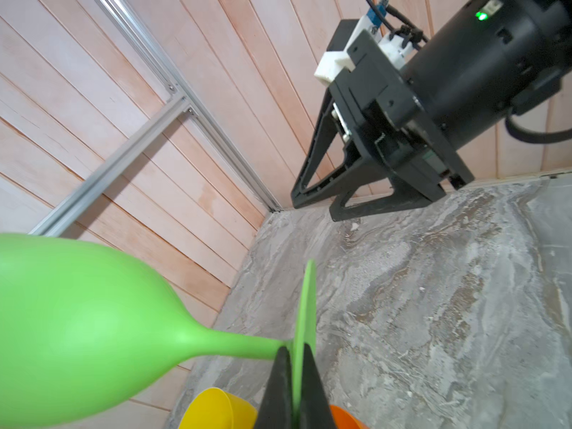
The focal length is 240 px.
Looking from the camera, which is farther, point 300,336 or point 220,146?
point 220,146

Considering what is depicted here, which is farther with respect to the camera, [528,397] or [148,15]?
[148,15]

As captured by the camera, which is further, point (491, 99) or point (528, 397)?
point (528, 397)

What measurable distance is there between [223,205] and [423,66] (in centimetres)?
60.2

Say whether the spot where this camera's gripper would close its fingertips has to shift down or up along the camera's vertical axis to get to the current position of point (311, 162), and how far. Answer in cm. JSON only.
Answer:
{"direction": "up", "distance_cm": 8.9}

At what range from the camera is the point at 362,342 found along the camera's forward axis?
38.1 cm

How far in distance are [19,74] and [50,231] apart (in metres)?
0.243

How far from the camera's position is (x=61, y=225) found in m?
0.411

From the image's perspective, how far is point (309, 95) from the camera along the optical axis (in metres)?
0.492

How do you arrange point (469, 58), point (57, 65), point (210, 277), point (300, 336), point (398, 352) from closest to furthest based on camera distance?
point (300, 336), point (469, 58), point (398, 352), point (57, 65), point (210, 277)

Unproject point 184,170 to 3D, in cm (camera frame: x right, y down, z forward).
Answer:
(-24.7, -9.9, 59.9)

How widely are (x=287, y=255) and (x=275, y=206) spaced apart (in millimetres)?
219

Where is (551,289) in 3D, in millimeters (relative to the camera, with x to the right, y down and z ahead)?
(341, 90, 295)

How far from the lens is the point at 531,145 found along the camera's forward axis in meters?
0.393

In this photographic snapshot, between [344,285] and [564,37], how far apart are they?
1.363 ft

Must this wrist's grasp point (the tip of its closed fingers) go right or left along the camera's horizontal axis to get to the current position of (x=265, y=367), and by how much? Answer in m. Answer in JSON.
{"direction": "left", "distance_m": 0.041}

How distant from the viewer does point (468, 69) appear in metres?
0.114

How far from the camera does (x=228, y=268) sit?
67.9cm

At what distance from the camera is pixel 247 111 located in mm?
575

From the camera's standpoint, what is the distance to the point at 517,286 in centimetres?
31.7

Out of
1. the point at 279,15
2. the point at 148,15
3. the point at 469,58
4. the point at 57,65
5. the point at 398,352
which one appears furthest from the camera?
the point at 148,15

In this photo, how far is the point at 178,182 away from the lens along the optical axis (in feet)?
1.932

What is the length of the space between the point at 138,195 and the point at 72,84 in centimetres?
21.0

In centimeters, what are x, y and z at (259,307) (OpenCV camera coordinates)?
(-5.9, 20.0, 54.8)

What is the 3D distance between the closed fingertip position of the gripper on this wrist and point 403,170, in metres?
0.105

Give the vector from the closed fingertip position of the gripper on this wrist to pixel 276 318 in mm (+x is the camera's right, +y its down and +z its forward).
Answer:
(-23, 153, 409)

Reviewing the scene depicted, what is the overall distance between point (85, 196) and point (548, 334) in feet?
2.329
